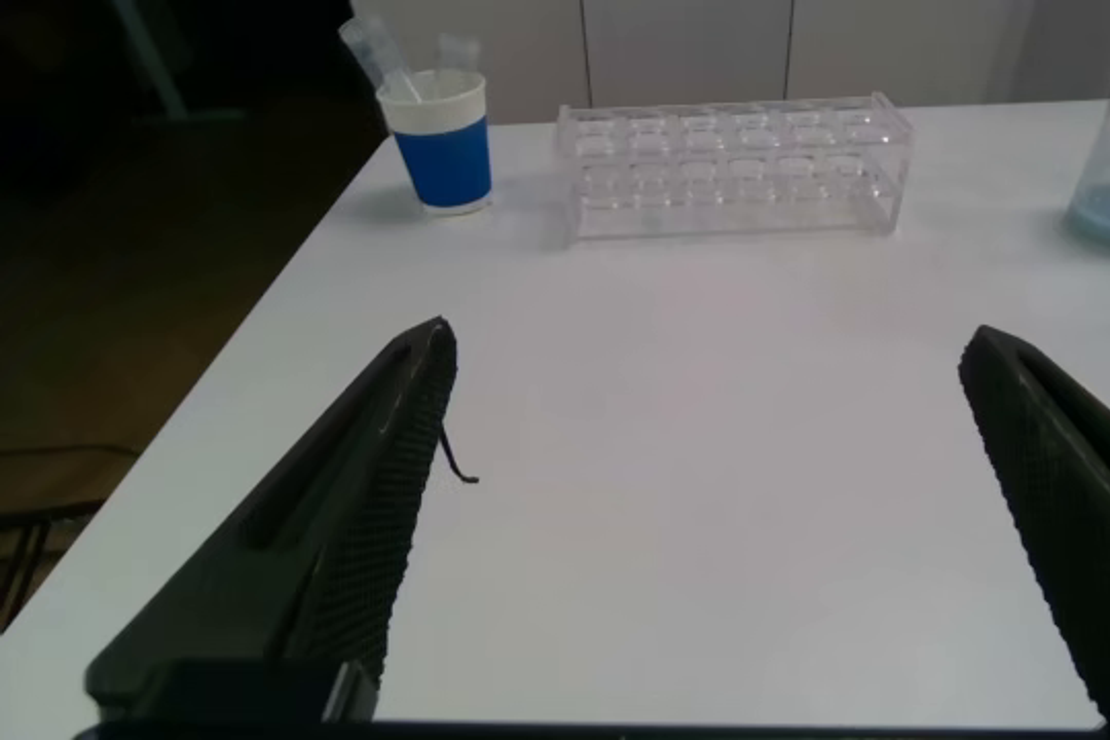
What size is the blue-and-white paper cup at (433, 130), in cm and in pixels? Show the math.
True size ≈ 10.4 cm
Endpoints: (429, 73), (439, 213)
Apparent size = √((439 − 429)² + (213 − 73)²) = 140 px
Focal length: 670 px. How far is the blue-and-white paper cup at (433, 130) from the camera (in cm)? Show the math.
Depth = focal length × true size ÷ apparent size = 670 × 10.4 ÷ 140 = 49.8 cm
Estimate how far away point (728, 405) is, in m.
0.349
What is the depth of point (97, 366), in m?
1.671
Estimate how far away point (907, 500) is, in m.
0.298
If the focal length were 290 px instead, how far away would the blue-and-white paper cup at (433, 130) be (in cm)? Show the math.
Depth = focal length × true size ÷ apparent size = 290 × 10.4 ÷ 140 = 21.5 cm
